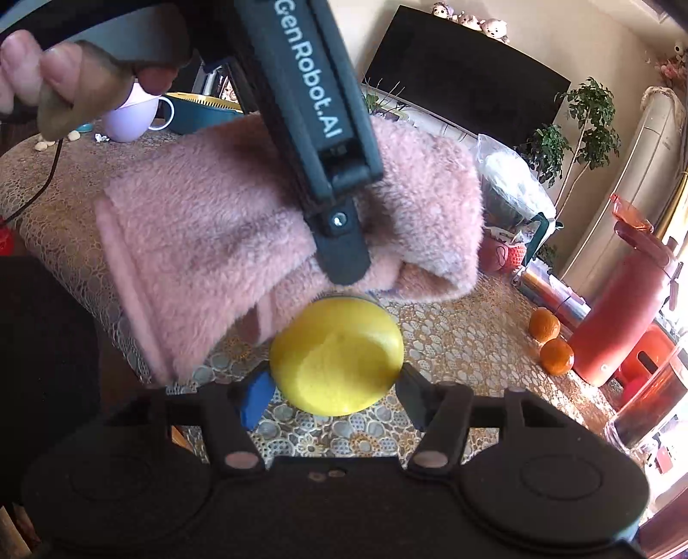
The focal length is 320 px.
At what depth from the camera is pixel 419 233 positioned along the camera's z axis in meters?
0.113

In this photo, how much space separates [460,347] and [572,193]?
175.5cm

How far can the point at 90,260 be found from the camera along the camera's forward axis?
189 millimetres

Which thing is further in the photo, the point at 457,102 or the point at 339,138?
the point at 457,102

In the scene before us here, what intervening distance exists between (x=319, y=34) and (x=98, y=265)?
0.734 feet

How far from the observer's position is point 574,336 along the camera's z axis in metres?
0.400

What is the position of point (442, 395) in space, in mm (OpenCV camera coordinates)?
(33, 32, 94)

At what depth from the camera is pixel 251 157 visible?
0.289 ft

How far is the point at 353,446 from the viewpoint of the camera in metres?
0.164

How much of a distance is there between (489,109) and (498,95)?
10.9cm

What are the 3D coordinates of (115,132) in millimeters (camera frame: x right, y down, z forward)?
(-349, -253, 366)

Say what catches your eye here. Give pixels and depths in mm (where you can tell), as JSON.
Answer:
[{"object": "yellow ball", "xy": [338, 354], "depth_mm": 112}, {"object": "towel", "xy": [241, 240]}]

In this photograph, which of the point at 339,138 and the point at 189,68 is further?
the point at 189,68

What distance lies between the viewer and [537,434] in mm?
56

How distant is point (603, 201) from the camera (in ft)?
4.191

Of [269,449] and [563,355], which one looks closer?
[269,449]

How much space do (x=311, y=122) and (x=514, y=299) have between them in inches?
21.37

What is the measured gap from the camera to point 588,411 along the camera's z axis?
11.60 inches
